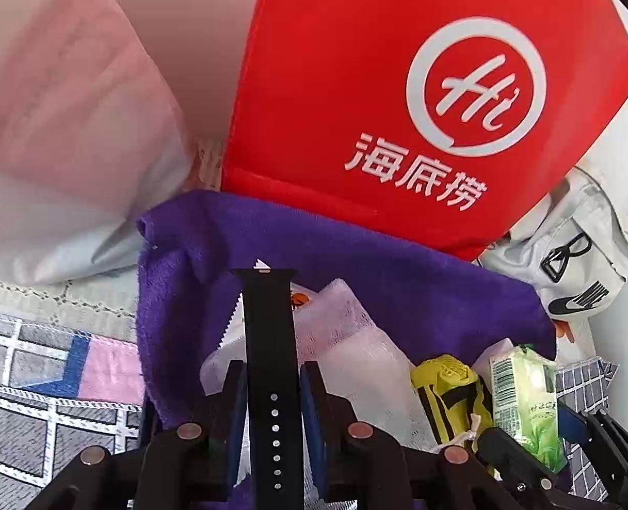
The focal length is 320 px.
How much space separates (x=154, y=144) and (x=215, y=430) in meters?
0.135

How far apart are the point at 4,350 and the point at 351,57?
240mm

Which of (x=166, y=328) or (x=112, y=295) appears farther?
(x=112, y=295)

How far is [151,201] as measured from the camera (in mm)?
155

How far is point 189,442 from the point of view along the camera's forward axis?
0.066 meters

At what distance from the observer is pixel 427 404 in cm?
16.7

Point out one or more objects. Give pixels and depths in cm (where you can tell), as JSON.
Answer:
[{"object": "white plastic bag", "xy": [20, 112]}, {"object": "yellow pouch", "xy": [448, 396], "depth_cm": 17.3}, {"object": "purple towel", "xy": [407, 272], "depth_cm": 23.3}, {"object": "black watch strap", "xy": [270, 370], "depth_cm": 11.7}]

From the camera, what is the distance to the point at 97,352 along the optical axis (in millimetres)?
139

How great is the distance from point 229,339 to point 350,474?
0.117 metres

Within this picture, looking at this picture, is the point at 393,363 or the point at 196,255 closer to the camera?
the point at 393,363

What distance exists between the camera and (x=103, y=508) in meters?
0.042

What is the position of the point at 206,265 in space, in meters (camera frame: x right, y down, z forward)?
(-0.060, 0.005, 0.172)

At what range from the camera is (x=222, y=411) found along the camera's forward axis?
0.271ft

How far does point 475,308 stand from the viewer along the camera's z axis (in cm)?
25.8

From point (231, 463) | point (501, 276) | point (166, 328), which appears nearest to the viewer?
point (231, 463)

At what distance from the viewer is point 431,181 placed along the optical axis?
0.185m

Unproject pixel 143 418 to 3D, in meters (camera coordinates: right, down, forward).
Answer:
(-0.071, 0.069, 0.108)

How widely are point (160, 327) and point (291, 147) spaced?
0.376ft
